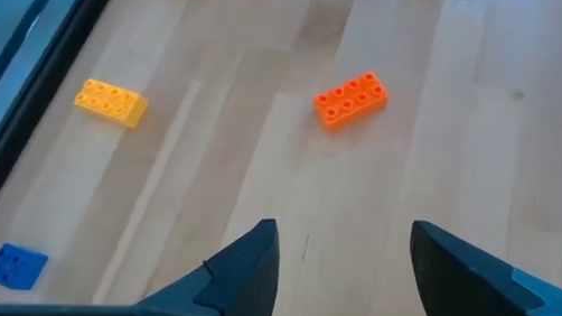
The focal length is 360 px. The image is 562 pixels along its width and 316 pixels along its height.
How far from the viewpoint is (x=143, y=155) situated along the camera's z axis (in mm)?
377

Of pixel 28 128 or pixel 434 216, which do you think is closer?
pixel 434 216

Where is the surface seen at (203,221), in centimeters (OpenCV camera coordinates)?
(-7.1, 5.9, 33.9)

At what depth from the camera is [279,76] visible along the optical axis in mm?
388

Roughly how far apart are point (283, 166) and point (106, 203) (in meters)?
0.176

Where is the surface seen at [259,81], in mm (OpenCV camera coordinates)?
(-22, -80, 390)

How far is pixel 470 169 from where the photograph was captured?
0.314m

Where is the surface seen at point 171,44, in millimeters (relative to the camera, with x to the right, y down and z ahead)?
(-122, -128, 428)

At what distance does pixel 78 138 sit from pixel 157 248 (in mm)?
155

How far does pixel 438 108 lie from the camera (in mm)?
343

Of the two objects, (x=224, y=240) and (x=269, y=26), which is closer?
(x=224, y=240)

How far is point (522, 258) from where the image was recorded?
278mm

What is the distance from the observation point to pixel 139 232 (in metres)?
0.345

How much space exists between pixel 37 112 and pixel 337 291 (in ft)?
1.210

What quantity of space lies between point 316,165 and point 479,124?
0.159 m

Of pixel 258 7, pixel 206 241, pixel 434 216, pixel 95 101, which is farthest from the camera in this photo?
pixel 258 7

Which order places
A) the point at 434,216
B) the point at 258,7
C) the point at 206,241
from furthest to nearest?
the point at 258,7, the point at 206,241, the point at 434,216

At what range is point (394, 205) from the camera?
0.314 meters

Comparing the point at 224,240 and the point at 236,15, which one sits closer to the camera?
the point at 224,240

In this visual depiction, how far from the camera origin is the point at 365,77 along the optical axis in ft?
1.131

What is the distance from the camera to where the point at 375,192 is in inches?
12.65

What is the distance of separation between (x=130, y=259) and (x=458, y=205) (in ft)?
0.978

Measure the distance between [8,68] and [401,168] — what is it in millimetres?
441
